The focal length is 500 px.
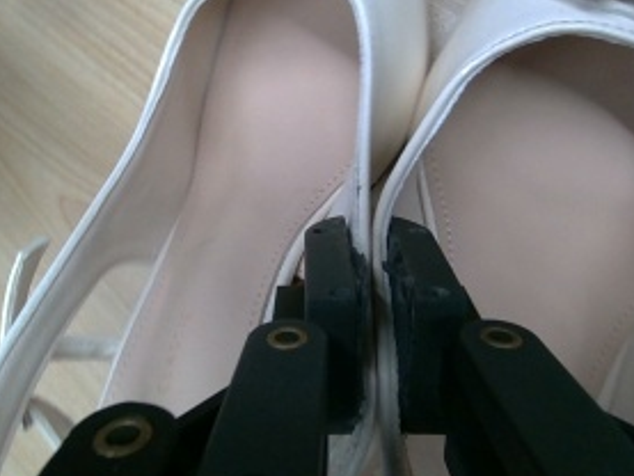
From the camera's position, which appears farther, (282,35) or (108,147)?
(108,147)

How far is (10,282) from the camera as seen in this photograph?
201 millimetres

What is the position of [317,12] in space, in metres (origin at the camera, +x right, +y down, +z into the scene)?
(0.000, -0.074, 0.162)

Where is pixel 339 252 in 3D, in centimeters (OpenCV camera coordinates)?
(0.4, 0.3, 9.3)

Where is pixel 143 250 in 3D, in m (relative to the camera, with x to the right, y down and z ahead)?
(-0.064, 0.005, 0.183)

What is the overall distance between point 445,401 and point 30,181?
0.198 m

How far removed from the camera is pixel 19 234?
21.0cm

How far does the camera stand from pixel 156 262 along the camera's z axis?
18.5cm

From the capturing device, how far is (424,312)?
0.250 feet

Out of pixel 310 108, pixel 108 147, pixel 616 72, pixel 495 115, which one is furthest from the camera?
pixel 108 147

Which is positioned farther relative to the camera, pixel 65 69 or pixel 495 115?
pixel 65 69

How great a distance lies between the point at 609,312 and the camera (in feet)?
0.397

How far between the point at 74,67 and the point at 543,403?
0.688 ft

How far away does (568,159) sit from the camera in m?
0.123

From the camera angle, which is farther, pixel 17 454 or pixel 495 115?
pixel 17 454

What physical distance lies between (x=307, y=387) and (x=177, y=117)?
0.141 meters

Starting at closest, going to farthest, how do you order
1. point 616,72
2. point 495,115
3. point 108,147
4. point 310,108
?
point 616,72 → point 495,115 → point 310,108 → point 108,147

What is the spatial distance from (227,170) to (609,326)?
12.6 cm

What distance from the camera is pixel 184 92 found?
0.178m

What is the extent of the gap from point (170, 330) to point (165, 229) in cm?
3.7

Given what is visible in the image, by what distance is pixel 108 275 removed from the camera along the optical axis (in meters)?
0.194

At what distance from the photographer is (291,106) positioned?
0.537 feet

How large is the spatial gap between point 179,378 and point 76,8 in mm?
154
